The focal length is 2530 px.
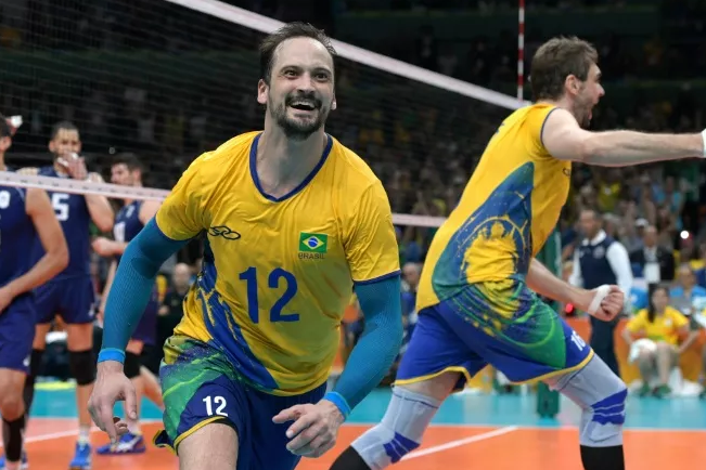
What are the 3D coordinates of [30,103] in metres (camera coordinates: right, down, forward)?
(-4.29, -1.75, 33.65)

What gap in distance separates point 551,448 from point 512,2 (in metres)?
34.0

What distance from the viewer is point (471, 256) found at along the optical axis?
11359 mm

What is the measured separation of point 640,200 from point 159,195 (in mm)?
26368

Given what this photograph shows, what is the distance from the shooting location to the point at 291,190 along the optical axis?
8.01 m

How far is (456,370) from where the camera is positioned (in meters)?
11.6

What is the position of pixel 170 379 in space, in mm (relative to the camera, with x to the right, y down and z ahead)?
(-591, 470, 8204)

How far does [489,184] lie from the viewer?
1141 centimetres

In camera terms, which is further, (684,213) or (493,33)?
(493,33)

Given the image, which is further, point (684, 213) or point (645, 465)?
point (684, 213)

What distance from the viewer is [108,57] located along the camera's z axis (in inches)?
952

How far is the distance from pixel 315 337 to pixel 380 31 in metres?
45.4

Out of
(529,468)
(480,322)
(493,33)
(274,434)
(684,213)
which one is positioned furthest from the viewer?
(493,33)

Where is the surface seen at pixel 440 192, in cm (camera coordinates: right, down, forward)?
(97, -47, 2791)

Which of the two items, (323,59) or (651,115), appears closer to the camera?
(323,59)

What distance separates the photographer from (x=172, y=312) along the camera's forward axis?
1176 inches

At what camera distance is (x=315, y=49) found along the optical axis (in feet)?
25.8

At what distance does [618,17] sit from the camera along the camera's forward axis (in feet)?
170

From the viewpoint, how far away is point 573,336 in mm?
11211

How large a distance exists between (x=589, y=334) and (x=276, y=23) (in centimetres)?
1459

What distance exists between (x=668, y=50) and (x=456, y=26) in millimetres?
4918

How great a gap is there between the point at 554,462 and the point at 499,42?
33458 millimetres

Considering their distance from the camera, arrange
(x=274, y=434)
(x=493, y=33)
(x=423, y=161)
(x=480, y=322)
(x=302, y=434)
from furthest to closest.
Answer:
(x=493, y=33), (x=423, y=161), (x=480, y=322), (x=274, y=434), (x=302, y=434)
